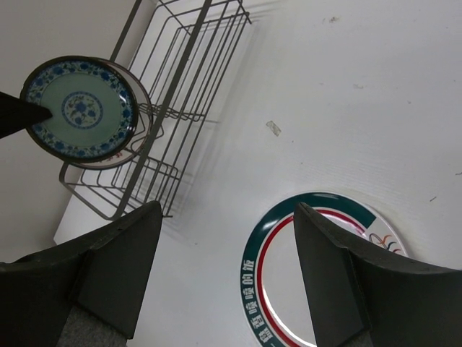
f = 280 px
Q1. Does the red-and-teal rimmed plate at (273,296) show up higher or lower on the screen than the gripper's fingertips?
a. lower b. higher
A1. a. lower

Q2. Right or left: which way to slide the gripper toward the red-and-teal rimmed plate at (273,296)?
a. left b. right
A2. b. right

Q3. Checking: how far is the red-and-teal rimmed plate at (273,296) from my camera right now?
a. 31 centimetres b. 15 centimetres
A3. a. 31 centimetres

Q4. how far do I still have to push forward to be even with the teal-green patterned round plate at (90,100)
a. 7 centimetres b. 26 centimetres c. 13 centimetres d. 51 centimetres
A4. b. 26 centimetres

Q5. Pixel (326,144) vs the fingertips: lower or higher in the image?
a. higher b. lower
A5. a. higher

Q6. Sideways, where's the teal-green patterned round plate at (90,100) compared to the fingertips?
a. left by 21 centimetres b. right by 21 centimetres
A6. a. left by 21 centimetres

